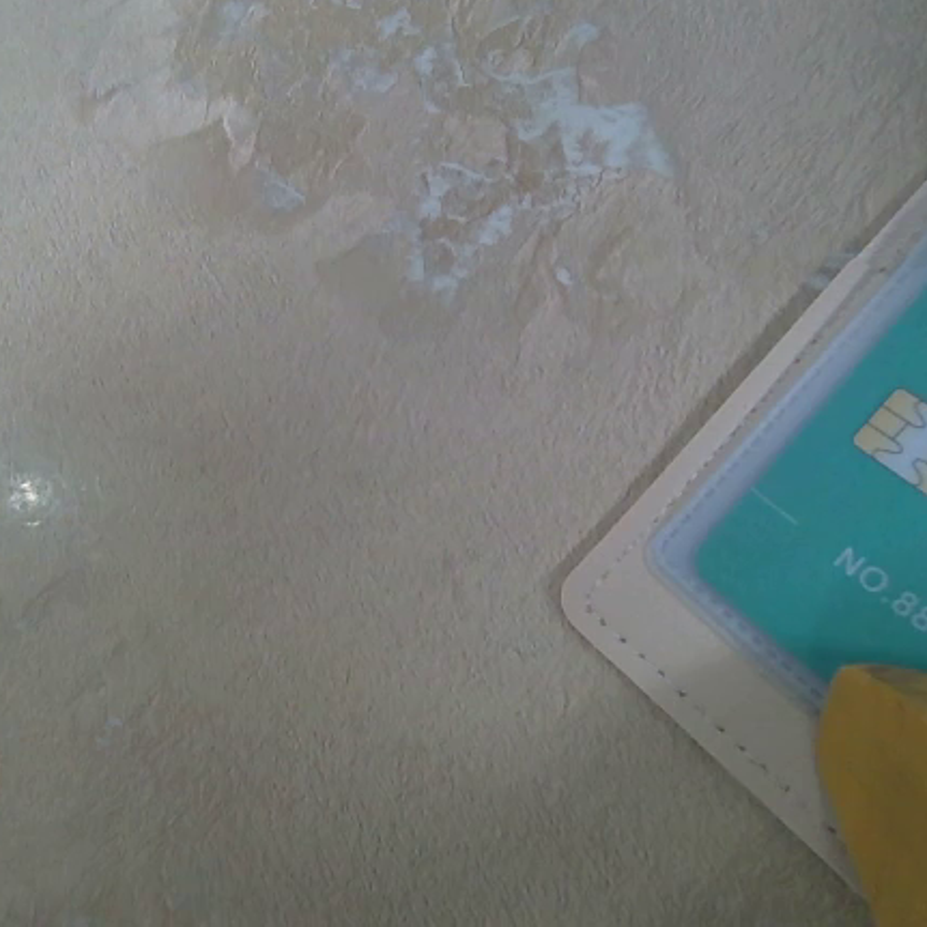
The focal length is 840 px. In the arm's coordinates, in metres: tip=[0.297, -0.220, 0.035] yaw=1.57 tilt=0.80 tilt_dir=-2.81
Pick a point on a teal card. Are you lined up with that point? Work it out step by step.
Teal card: at (910, 534)
Spot straight below the gripper: (443, 702)
Offset right in the image ≈ 0.057 m
Offset up in the image ≈ 0.019 m
Image right, in the arm's axes = (cos(yaw), sin(yaw)) = (cos(1.57), sin(1.57)) = (0.001, 1.000)
Image up, in the arm's axes = (-sin(yaw), cos(yaw)) = (-1.000, 0.001)
Move = offset right × image right + offset up × image up = 0.057 × (0.001, 1.000) + 0.019 × (-1.000, 0.001) = (-0.019, 0.057) m
Target = tip + move = (0.297, -0.220) + (-0.019, 0.057) = (0.278, -0.163) m
Length of the move = √((-0.019)² + 0.057²) = 0.060 m
Lined up (within 0.02 m)? 0.060 ≥ 0.02, so no
